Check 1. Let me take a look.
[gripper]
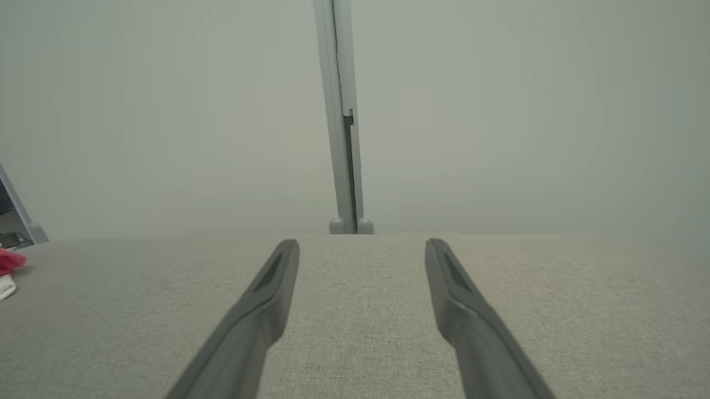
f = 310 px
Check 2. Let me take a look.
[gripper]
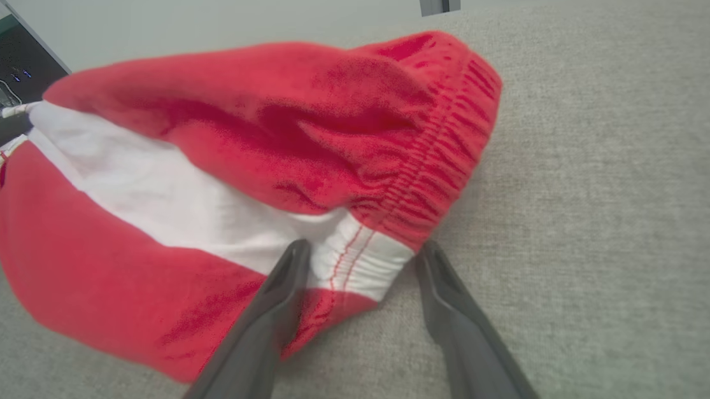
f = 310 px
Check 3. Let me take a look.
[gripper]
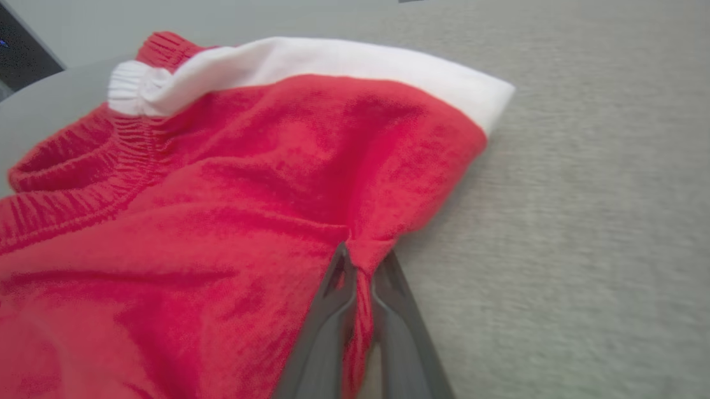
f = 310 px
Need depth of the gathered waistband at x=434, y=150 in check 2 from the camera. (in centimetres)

roughly 8.4 cm

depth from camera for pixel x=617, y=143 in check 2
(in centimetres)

roughly 11.1 cm

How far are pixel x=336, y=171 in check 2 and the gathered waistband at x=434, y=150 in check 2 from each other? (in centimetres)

roughly 2.8 cm

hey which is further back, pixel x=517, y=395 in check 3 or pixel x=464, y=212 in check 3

pixel x=464, y=212 in check 3

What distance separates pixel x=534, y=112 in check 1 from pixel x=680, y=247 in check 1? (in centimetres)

roughly 48.0 cm

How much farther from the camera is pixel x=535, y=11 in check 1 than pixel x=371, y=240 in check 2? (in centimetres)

48.0 cm

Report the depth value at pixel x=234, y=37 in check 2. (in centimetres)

roughly 68.5 cm

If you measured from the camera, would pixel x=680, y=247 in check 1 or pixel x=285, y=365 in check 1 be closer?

pixel x=285, y=365 in check 1

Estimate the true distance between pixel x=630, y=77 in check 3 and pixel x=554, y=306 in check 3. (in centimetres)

roughly 11.6 cm

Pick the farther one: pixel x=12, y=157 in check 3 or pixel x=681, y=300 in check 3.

pixel x=12, y=157 in check 3

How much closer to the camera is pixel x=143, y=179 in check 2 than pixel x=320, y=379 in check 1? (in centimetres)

10.7 cm

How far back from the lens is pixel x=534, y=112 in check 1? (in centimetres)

roughly 63.2 cm

